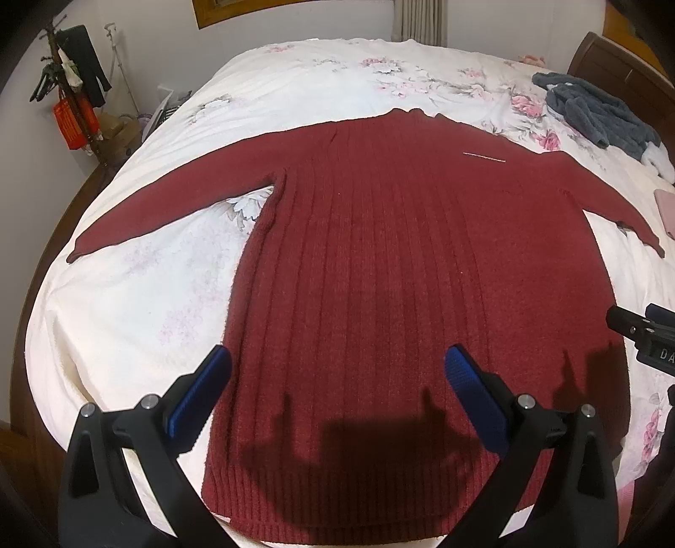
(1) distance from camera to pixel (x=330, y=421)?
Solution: 17 cm.
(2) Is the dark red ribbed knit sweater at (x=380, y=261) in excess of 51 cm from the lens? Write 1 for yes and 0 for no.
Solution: 0
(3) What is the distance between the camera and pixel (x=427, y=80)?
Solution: 60 cm.
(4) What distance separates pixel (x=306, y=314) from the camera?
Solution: 22 cm.
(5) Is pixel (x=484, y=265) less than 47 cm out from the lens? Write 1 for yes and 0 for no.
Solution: 1
